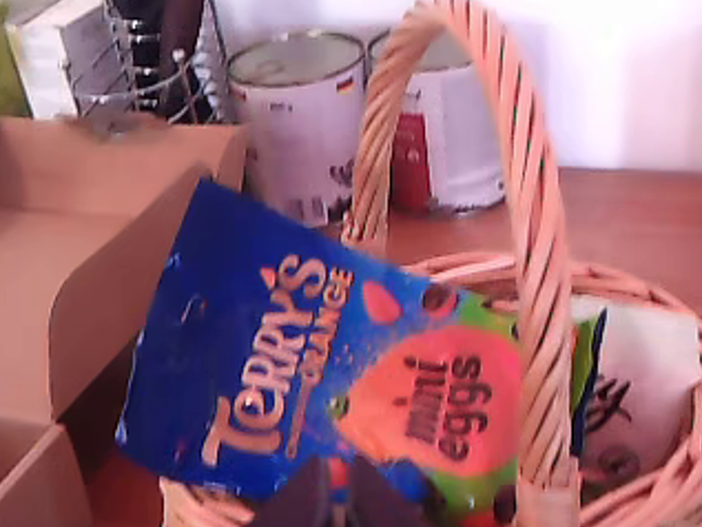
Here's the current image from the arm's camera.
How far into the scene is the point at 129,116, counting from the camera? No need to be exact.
Around 0.66 m.
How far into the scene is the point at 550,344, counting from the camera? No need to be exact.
Around 0.27 m.
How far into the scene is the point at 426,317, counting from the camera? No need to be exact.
Around 0.36 m.
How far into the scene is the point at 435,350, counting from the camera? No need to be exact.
Around 0.35 m.
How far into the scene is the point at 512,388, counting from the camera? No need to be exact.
Around 0.34 m.
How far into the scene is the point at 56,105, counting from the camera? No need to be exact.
Around 0.77 m.
